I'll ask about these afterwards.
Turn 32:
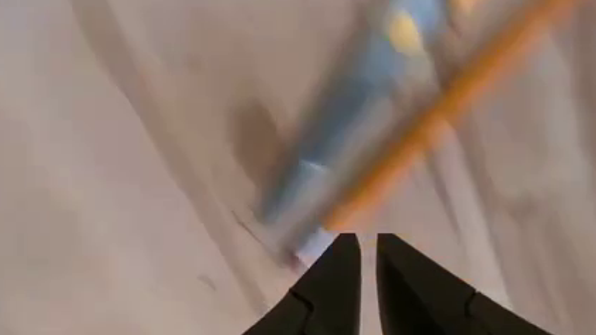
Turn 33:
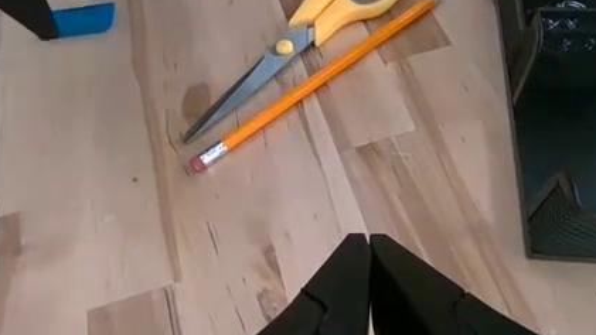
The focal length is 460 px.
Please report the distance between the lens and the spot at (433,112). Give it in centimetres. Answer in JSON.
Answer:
{"estimate_cm": 24.0}
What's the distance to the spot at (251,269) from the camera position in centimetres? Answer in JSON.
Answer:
{"estimate_cm": 20.7}
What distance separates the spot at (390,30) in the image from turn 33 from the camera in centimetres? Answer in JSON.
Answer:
{"estimate_cm": 26.9}
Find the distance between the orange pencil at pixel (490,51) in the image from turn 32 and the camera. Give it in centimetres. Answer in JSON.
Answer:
{"estimate_cm": 15.0}
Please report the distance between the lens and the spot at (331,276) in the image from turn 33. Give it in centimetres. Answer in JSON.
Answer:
{"estimate_cm": 8.1}
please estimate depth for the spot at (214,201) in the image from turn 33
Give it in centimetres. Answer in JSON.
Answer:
{"estimate_cm": 22.7}
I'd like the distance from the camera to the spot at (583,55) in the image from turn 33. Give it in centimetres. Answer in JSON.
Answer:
{"estimate_cm": 21.3}
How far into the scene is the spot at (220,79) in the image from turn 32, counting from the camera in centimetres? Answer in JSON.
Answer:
{"estimate_cm": 14.8}
